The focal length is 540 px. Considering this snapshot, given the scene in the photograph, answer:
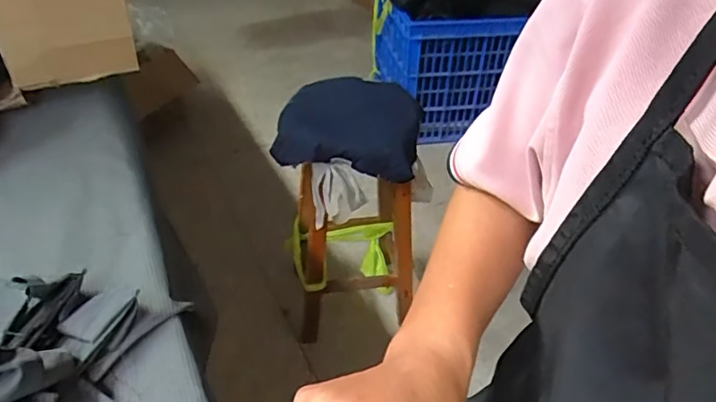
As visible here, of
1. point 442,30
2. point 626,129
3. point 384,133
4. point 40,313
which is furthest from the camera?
point 442,30

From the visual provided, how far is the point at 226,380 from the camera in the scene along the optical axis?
1.376 m

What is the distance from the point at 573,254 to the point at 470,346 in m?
0.080

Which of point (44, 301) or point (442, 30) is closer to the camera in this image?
point (44, 301)

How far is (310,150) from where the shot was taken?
3.395ft

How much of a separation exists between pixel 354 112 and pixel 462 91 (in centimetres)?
101.2

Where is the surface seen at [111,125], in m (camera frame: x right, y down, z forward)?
(-0.322, -0.099, 0.700)

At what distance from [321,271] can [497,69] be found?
110.4cm

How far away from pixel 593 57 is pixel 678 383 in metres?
0.150

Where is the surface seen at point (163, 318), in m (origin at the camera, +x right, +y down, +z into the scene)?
(-0.164, 0.099, 0.453)

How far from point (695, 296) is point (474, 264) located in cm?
16.6

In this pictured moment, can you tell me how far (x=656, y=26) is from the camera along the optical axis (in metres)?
0.211

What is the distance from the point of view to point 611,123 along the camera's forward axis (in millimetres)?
226

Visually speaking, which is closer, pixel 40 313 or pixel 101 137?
pixel 40 313

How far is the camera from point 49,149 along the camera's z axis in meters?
0.666

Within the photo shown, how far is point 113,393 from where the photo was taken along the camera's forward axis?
401mm

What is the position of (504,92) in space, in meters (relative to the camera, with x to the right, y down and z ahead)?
(0.091, -0.067, 0.331)

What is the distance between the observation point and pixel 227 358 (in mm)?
1406

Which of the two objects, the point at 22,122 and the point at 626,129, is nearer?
the point at 626,129

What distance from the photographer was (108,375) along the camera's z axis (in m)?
0.410

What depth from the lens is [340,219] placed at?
1139 millimetres

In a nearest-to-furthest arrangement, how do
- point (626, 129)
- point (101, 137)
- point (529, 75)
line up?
1. point (626, 129)
2. point (529, 75)
3. point (101, 137)

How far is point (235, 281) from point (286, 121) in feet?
2.281
